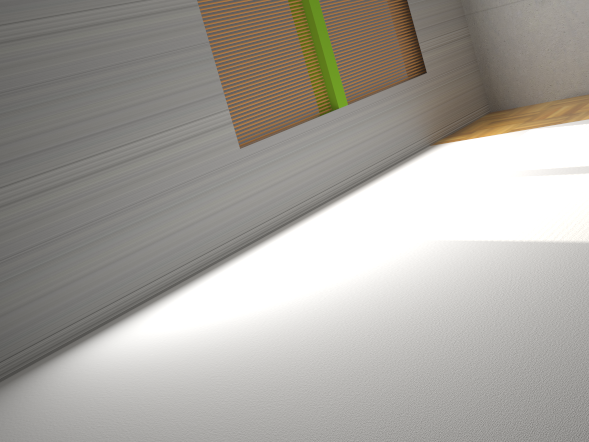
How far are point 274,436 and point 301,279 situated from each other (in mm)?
1929

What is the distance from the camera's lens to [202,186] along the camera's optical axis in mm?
6116

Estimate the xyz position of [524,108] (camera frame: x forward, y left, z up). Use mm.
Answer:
(8962, -2383, 1150)

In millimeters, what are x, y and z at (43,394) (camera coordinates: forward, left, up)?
(4510, 1188, -810)

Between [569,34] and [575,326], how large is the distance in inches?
234

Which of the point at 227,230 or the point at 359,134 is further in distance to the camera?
the point at 359,134

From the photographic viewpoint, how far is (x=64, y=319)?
5.25m

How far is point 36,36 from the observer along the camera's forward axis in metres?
5.22

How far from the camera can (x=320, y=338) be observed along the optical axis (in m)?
4.06

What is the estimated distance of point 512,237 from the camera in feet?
15.3

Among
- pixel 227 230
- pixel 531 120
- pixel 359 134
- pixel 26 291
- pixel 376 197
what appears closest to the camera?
pixel 26 291

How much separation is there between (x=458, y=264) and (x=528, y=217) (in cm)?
70

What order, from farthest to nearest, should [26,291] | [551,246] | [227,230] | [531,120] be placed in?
[531,120], [227,230], [26,291], [551,246]

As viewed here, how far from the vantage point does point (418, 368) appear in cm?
340

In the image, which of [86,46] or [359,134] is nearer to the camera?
[86,46]

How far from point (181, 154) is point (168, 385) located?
2244mm

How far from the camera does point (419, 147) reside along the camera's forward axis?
27.0ft

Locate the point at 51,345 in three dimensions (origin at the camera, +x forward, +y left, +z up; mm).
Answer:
(5180, 1334, -670)

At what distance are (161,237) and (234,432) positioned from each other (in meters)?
2.61

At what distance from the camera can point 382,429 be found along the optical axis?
3020 millimetres

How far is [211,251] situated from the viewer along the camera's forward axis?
614 centimetres

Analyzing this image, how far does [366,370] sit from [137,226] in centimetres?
254

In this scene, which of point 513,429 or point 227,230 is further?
point 227,230
